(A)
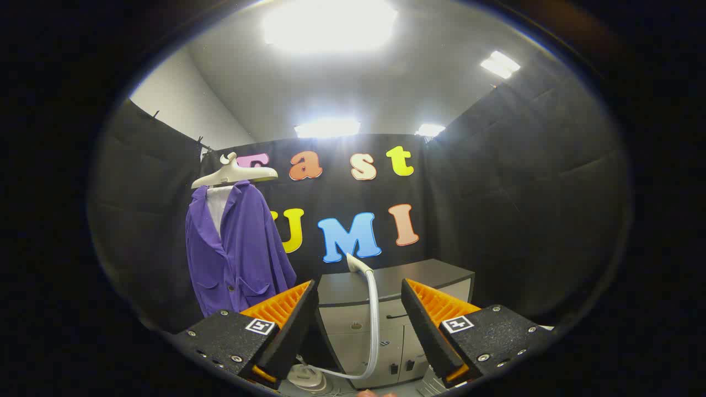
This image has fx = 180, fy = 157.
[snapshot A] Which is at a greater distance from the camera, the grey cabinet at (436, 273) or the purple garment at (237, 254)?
the grey cabinet
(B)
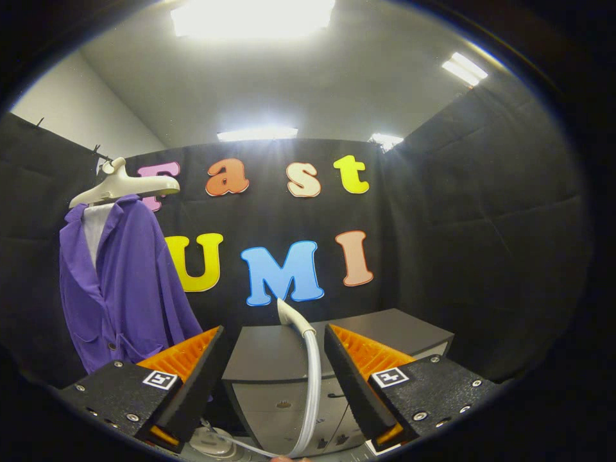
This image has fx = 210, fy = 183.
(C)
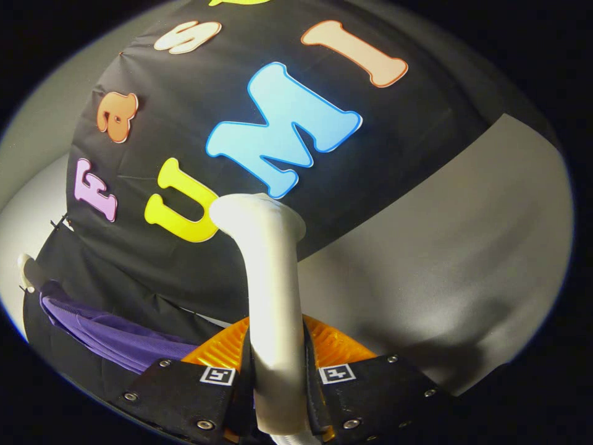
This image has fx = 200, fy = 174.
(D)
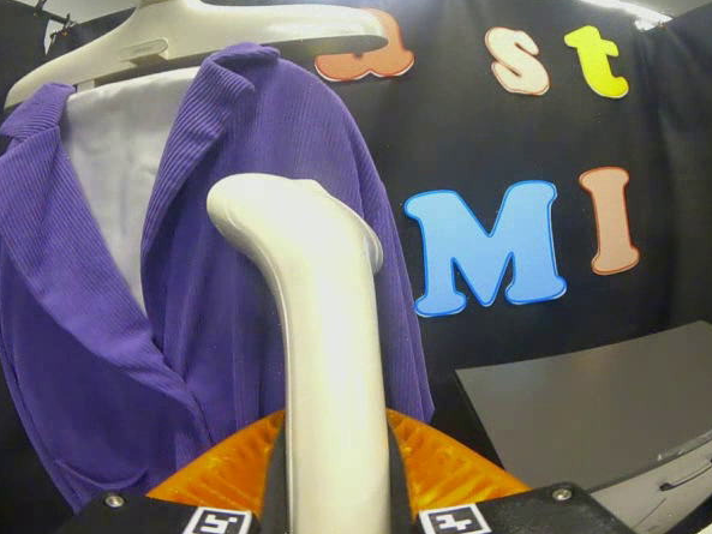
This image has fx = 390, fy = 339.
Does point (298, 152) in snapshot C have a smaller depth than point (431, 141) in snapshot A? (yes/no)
yes
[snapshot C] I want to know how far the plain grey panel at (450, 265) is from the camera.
6.9 inches
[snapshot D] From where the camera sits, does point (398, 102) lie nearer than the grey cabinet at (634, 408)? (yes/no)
no
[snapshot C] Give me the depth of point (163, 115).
17.9 inches
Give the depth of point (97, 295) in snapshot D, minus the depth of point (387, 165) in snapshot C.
-12.5 inches
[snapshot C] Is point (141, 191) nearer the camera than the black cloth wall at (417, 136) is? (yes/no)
no
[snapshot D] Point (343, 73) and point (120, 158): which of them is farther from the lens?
point (343, 73)
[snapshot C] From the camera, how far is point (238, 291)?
31.5 inches
